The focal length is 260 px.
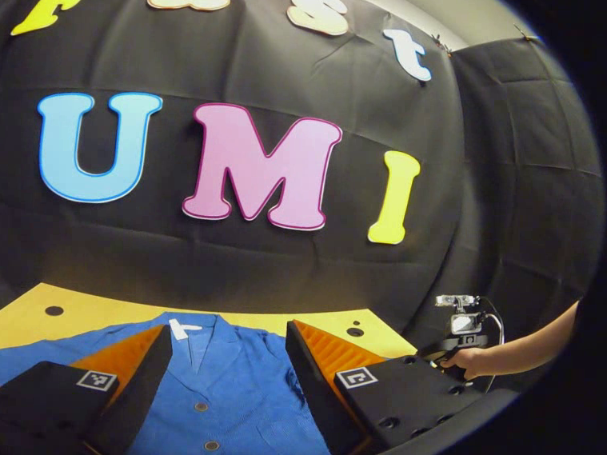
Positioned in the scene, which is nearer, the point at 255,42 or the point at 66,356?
the point at 66,356

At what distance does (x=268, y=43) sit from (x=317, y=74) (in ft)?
0.480

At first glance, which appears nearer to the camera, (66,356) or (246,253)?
(66,356)

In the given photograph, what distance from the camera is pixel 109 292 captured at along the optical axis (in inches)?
20.71

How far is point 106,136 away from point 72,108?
5.36 inches

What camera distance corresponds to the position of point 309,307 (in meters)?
0.729

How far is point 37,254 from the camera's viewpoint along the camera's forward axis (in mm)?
412

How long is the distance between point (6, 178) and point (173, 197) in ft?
1.717

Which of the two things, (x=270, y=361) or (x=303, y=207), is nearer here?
(x=270, y=361)

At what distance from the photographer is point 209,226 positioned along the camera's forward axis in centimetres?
55.6

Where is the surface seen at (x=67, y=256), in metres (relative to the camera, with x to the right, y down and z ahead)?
(-0.601, 0.100, 0.452)

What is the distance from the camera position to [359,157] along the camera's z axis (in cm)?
61.5

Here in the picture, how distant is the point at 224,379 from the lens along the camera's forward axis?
365 mm

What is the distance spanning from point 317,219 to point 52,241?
0.706 metres

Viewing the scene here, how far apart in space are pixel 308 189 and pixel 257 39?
433 mm

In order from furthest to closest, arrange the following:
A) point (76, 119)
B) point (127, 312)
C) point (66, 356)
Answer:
point (127, 312) > point (76, 119) > point (66, 356)

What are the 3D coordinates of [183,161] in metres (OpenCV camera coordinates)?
(-0.252, -0.165, 0.488)

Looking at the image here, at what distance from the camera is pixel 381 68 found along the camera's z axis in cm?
55.6

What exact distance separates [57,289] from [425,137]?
119.9 centimetres

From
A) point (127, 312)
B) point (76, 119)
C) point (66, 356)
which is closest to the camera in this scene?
point (66, 356)

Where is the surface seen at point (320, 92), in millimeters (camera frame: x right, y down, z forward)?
(63, -355, 530)

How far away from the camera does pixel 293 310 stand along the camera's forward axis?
2.343 ft

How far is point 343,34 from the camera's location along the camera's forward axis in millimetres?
496
